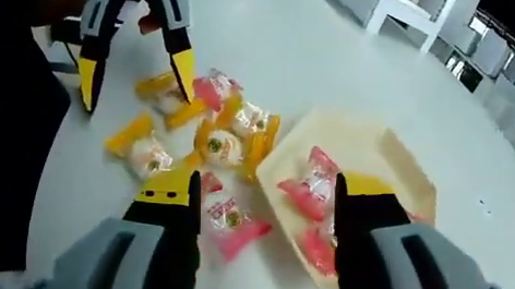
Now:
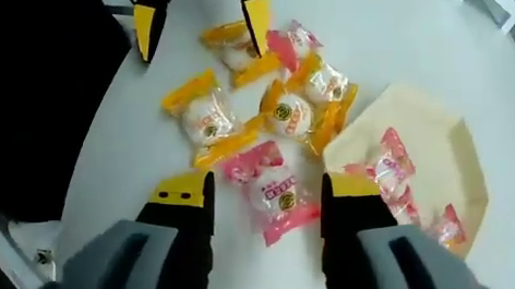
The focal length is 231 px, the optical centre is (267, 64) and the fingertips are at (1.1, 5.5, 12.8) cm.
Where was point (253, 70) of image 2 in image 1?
[184, 113]
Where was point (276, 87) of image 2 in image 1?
[206, 126]
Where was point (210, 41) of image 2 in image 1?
[144, 91]
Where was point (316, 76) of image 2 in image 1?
[240, 114]
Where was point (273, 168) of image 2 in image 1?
[214, 193]
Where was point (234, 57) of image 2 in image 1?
[166, 103]
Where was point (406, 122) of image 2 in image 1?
[331, 139]
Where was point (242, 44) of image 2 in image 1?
[172, 92]
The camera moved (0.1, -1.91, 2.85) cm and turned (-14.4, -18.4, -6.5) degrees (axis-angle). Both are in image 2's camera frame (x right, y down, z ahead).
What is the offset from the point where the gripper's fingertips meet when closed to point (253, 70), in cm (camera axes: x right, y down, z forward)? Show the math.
In image 1: (184, 113)
Lens distortion: too large to triangulate
Depth ≈ 20.3 cm
Right of the camera = (x − centre x) × depth ÷ focal length = (253 − 267) × 20.3 ÷ 231 = -1.2 cm
Down from the camera = (y − centre y) × depth ÷ focal length = (70 − 64) × 20.3 ÷ 231 = 0.5 cm
From the fingertips = (right, down, depth) − fingertips = (-1.2, 0.5, 20.3) − (1.1, 5.5, 12.8) = (-2.3, -5.0, 7.5) cm
Would closing now pinch that exact spot? no
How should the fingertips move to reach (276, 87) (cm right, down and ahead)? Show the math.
In image 1: (206, 126)
Lens distortion: too large to triangulate
Depth ≈ 19.4 cm
Right of the camera = (x − centre x) × depth ÷ focal length = (276 − 267) × 19.4 ÷ 231 = 0.8 cm
Down from the camera = (y − centre y) × depth ÷ focal length = (87 − 64) × 19.4 ÷ 231 = 1.9 cm
From the fingertips = (right, down, depth) − fingertips = (0.8, 1.9, 19.4) − (1.1, 5.5, 12.8) = (-0.3, -3.6, 6.6) cm
Would closing now pinch that exact spot? no
